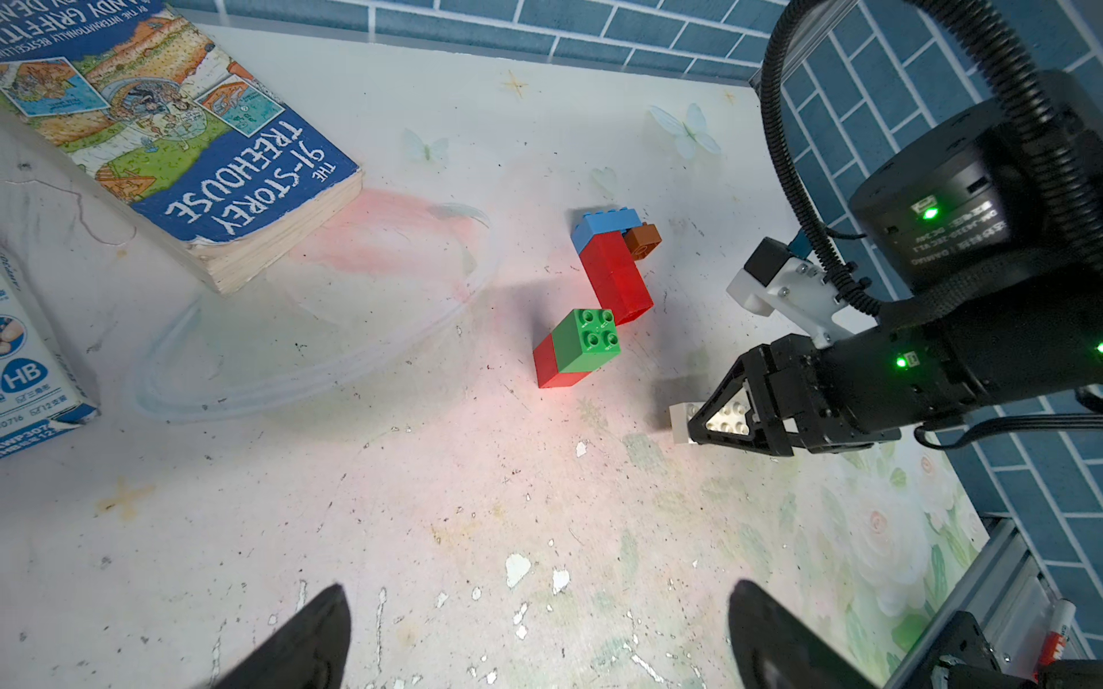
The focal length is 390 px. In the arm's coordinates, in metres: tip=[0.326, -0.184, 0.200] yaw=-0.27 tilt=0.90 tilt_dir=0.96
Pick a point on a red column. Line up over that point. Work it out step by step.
Red column: pixel (617, 281)
Where the gripper would land: (428, 550)
Offset right in the image ≈ 0.141 m
Offset up in the image ≈ 0.208 m
Image right, in the arm's axes = (cos(yaw), sin(yaw)) = (cos(-0.27), sin(-0.27)) = (0.964, -0.267)
Image up, in the arm's axes = (-sin(yaw), cos(yaw)) = (0.267, 0.964)
Move = offset right × image right + offset up × image up = 0.141 × (0.964, -0.267) + 0.208 × (0.267, 0.964) = (0.191, 0.163) m
Target = tip + move = (0.326, -0.184) + (0.191, 0.163) = (0.517, -0.021) m
Length of the move = √(0.191² + 0.163²) = 0.251 m
Lined up to begin with (within 0.02 m)? 0.251 ≥ 0.02, so no
